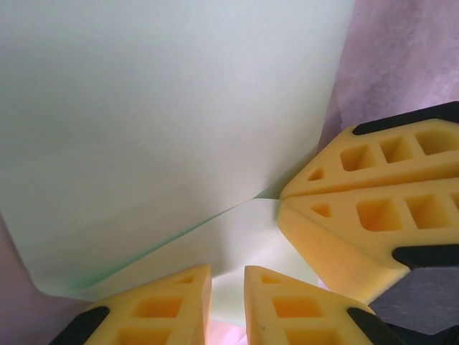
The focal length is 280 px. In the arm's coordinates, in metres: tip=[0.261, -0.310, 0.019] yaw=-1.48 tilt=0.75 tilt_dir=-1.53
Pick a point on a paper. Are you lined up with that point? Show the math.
Paper: pixel (153, 115)
Going straight down, the gripper lands at: (224, 275)
Gap right in the image: about -0.018 m
Gap up in the image: about 0.057 m
Image right, in the arm's axes = (cos(yaw), sin(yaw)) = (cos(-1.48), sin(-1.48)) = (0.091, -0.996)
Image up, in the arm's axes = (-sin(yaw), cos(yaw)) = (0.996, 0.091)
Move = gap right * image right + gap up * image up = -0.018 * (0.091, -0.996) + 0.057 * (0.996, 0.091) = (0.055, 0.023) m
New position = tip + move = (0.261, -0.310) + (0.055, 0.023) = (0.316, -0.287) m
Length of the move = sqrt(0.055^2 + 0.023^2) = 0.060 m
Lined up (within 0.02 m)? 0.060 >= 0.02, so no
